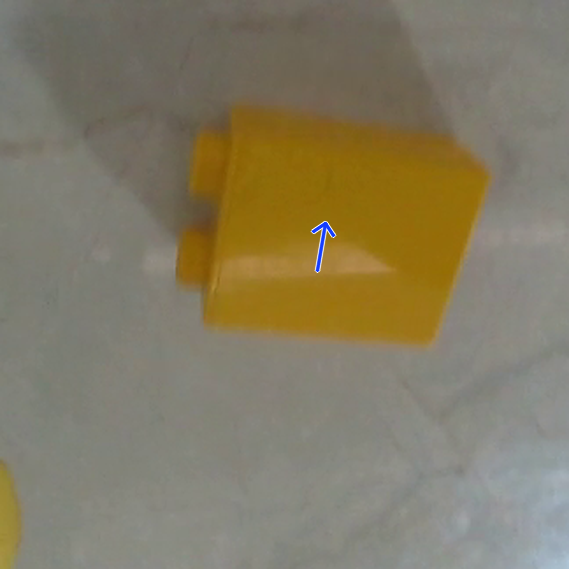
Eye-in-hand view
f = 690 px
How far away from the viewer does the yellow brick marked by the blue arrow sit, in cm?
10 cm from the camera.
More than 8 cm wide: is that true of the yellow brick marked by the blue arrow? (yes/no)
No
